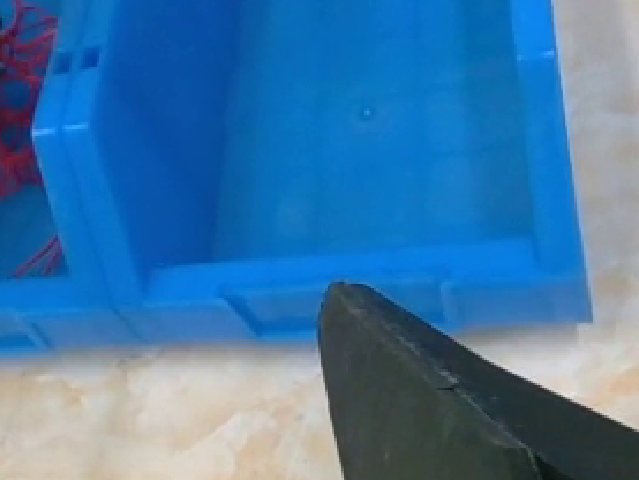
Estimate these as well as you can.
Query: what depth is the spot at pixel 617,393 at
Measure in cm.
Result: about 34.8 centimetres
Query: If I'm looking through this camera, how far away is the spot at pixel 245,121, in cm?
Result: about 44.6 centimetres
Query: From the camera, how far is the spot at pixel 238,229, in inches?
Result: about 16.3 inches
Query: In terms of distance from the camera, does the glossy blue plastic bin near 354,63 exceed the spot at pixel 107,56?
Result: yes
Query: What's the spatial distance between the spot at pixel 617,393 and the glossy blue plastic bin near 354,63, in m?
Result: about 0.178 metres
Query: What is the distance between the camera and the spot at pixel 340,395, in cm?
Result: about 14.2 centimetres
